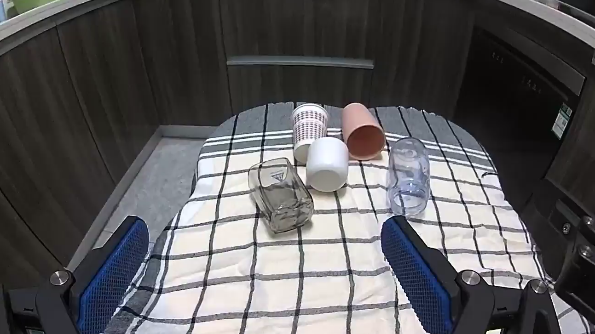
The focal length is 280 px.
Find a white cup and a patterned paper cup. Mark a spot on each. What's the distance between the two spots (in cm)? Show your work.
White cup: pixel (328, 164), depth ≈ 39.9 cm
Patterned paper cup: pixel (308, 125), depth ≈ 48.2 cm
Offset in the image plane ≈ 6.2 cm
Depth offset = 48.2 − 39.9 = 8.3 cm
Total distance = √(offset in the image plane² + depth offset²) = √(6.2² + 8.3²) = 10.4 cm
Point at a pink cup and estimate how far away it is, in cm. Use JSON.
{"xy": [362, 130], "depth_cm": 48.2}
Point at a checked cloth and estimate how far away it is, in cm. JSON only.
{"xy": [291, 286], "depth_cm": 30.2}
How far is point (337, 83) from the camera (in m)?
1.098
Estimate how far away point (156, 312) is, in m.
0.271
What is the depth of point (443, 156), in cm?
47.4
